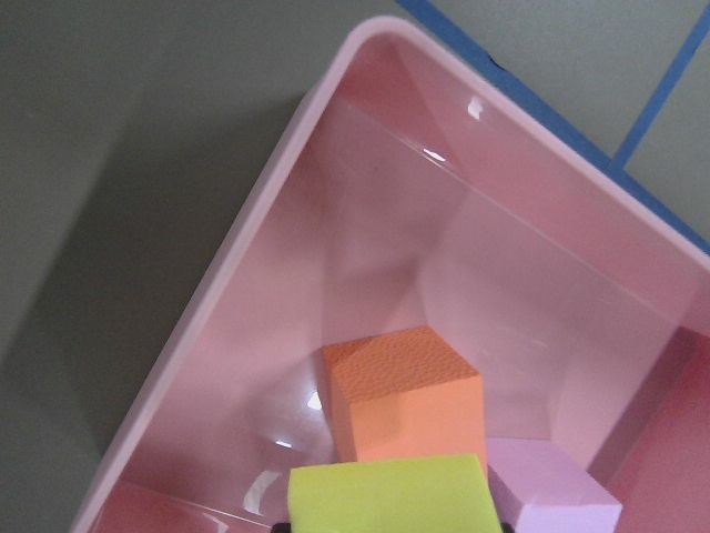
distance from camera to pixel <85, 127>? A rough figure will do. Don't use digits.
Two hundred twenty-two millimetres
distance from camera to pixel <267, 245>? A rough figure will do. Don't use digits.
Two hundred fifty-three millimetres
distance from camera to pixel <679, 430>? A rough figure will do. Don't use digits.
Three hundred thirty-three millimetres
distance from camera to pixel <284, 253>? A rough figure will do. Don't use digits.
Two hundred fifty-six millimetres
